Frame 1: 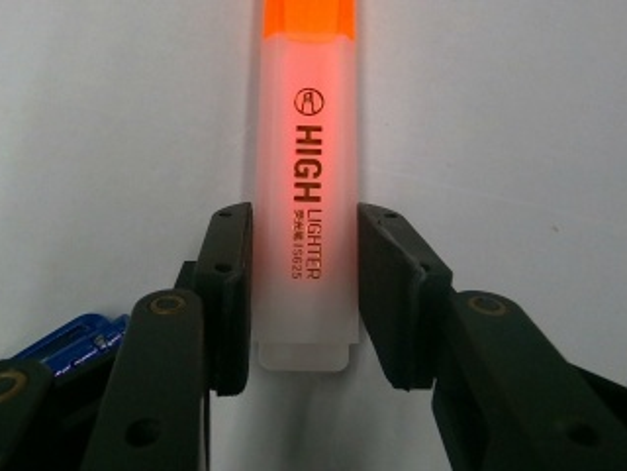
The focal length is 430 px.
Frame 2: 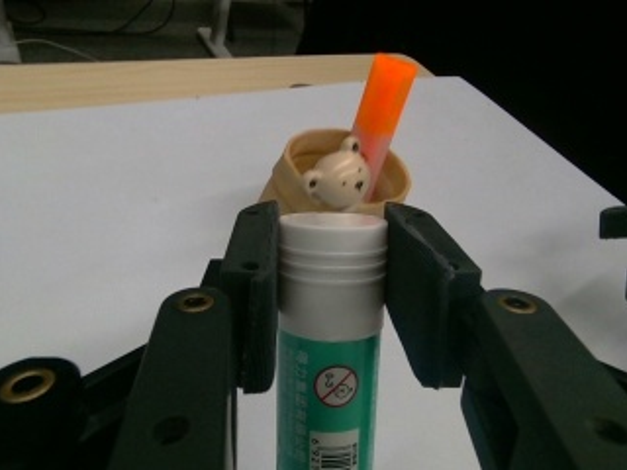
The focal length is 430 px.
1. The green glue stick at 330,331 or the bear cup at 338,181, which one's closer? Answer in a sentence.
The green glue stick is the nearer one.
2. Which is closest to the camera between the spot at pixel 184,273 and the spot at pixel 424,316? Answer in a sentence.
The spot at pixel 424,316 is the nearer one.
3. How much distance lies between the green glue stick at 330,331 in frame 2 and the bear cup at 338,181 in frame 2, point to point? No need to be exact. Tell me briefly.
Roughly 11 cm in a straight line.
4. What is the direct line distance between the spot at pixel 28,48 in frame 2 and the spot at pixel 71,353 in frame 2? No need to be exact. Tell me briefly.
Close to 158 cm.
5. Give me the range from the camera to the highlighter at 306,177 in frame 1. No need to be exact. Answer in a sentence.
That's 9 cm.
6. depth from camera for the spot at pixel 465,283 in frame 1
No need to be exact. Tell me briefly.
Somewhere near 12 cm.
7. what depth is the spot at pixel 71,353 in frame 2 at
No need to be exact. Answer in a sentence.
It's 20 cm away.
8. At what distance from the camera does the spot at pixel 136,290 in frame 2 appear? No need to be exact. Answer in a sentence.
I'd estimate 23 cm.
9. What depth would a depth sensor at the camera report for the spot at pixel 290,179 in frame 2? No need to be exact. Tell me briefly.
22 cm from the camera.
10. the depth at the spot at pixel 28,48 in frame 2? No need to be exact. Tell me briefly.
About 137 cm.
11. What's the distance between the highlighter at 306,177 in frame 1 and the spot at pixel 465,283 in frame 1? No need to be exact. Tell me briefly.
Around 5 cm.
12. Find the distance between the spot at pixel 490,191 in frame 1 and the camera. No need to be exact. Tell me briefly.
Estimated at 12 cm.
